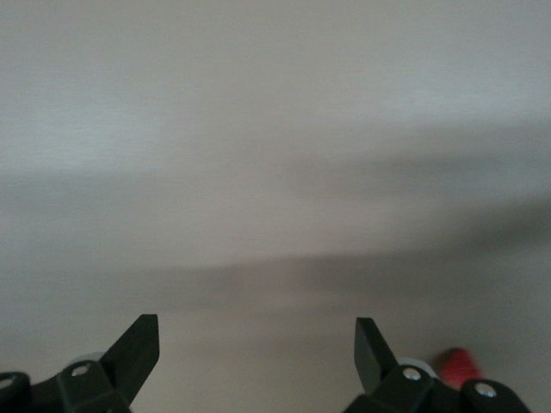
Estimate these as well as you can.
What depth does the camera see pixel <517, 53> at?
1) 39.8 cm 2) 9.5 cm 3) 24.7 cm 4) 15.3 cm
3)

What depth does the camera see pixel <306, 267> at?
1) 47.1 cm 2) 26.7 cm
2)

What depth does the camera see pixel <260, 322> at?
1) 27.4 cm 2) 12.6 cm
1)

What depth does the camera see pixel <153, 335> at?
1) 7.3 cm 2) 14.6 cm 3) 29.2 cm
2)

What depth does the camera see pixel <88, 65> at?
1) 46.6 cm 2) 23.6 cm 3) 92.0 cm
2)

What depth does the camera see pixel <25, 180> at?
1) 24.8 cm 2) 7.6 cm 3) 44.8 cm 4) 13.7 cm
1)

